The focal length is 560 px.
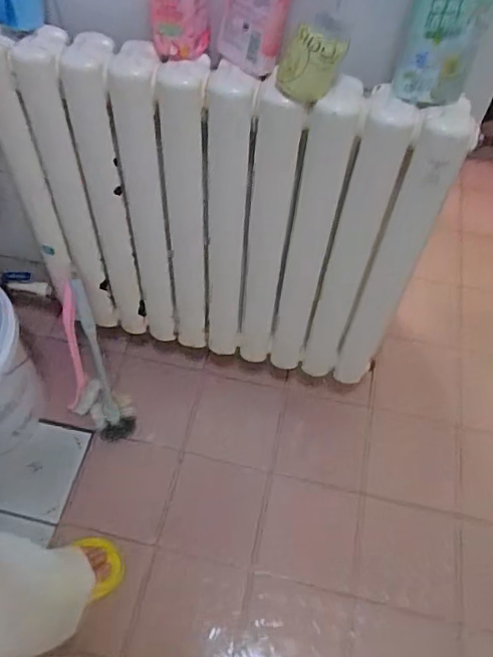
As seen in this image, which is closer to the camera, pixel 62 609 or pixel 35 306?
pixel 62 609

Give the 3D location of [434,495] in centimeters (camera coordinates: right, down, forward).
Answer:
(39.4, 34.8, 121.3)

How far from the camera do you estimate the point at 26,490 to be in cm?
118.2

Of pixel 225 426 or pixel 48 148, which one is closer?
pixel 48 148

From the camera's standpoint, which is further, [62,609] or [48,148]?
[62,609]

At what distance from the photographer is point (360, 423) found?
127.8 cm

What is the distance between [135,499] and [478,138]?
930 mm

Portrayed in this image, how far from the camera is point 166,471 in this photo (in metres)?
1.211

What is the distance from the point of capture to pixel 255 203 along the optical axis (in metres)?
0.864

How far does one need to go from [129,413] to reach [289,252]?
547 mm

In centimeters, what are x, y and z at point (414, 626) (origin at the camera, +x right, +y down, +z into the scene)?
(30.9, 54.7, 108.4)

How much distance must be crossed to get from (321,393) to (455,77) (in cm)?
78.3

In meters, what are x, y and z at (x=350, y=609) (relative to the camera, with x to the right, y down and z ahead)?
(0.196, 0.526, 1.102)

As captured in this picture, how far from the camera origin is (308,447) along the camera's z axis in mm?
1254

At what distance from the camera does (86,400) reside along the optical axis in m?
1.238

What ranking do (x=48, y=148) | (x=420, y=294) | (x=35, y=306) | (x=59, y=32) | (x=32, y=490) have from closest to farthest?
(x=59, y=32) → (x=48, y=148) → (x=32, y=490) → (x=35, y=306) → (x=420, y=294)

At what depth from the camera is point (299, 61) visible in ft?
2.064

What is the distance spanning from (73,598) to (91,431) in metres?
0.338

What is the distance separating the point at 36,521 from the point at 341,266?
80.0 centimetres

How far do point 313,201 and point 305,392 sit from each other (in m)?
0.571

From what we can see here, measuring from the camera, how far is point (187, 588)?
1.113 metres

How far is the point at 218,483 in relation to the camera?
3.962 feet

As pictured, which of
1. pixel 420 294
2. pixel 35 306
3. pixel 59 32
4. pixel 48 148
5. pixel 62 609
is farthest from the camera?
pixel 420 294
